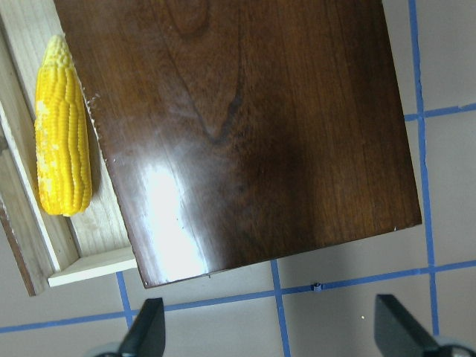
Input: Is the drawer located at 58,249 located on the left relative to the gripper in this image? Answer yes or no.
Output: yes
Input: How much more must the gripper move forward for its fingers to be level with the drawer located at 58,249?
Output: 8.7in
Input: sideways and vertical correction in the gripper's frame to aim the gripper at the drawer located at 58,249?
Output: 8.6in left; 1.8in down
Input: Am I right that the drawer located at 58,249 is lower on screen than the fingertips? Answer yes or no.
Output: no
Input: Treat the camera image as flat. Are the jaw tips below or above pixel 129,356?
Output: above
